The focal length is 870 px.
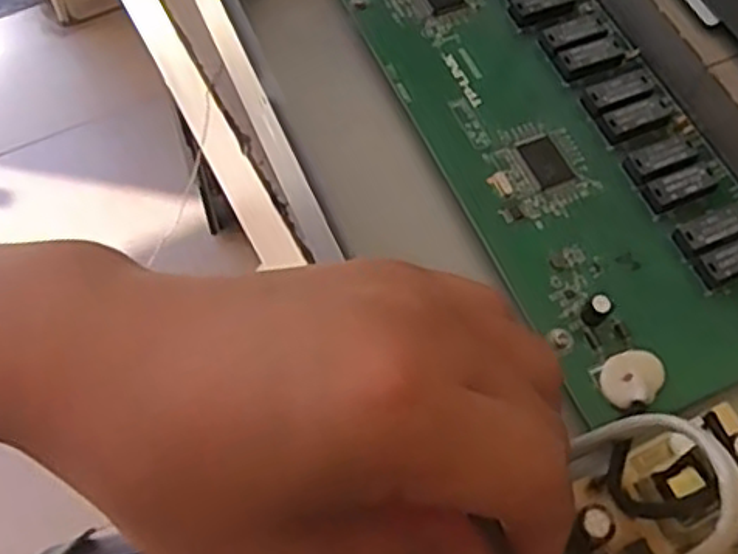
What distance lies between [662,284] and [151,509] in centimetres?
18.1

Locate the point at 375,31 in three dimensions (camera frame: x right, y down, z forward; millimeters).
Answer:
(3, -97, 332)

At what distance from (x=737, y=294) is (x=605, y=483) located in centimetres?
8.2

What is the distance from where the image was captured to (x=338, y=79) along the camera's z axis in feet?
1.057

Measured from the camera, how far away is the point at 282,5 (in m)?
0.339

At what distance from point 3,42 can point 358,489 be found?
51.07 inches

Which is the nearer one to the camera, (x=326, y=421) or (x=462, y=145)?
(x=326, y=421)

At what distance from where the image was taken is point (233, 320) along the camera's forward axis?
0.196 metres

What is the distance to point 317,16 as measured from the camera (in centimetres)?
33.8

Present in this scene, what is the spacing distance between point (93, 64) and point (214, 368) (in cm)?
122.4

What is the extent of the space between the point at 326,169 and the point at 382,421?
0.480 feet

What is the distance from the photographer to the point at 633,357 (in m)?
0.277

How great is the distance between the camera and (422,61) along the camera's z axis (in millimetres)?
325

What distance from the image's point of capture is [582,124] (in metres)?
0.314

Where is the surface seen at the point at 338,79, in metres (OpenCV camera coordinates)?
(-0.011, -0.075, 0.322)

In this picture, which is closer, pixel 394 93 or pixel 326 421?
pixel 326 421

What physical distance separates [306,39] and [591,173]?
0.398 ft

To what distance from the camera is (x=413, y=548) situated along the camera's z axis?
0.658 ft

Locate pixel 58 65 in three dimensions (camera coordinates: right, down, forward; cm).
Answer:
(-46.8, -32.2, 129.2)

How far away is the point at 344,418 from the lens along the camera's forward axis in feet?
0.579
